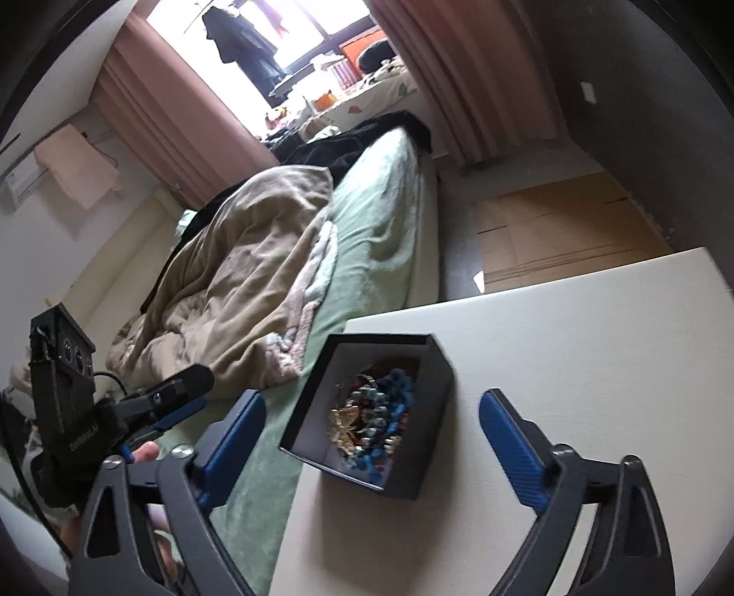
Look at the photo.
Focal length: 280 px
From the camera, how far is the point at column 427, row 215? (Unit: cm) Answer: About 85.7 cm from the camera.
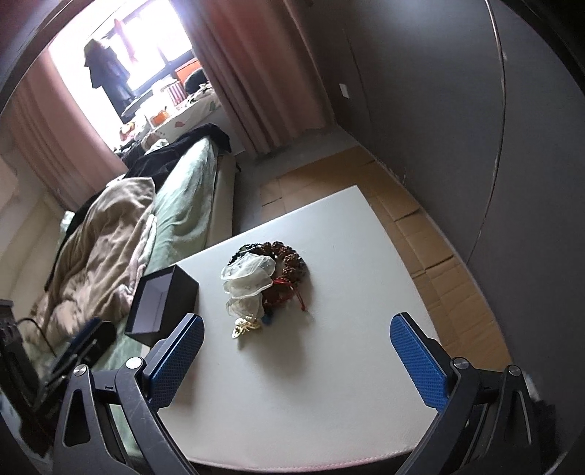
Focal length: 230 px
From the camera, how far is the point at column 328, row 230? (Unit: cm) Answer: About 32.0 cm from the camera.
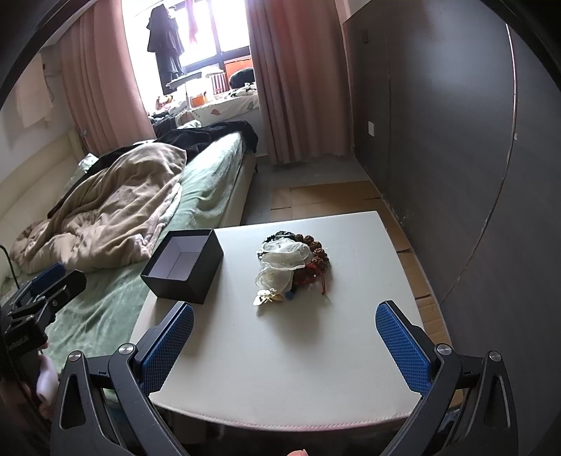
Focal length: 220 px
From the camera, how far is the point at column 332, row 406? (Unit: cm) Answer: About 18.1 cm from the camera.
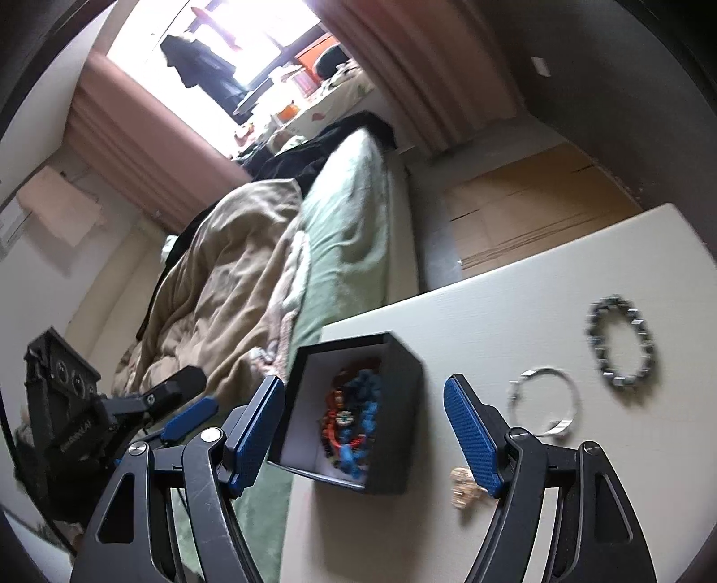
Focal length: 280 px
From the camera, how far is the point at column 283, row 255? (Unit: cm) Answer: About 51.3 cm from the camera.
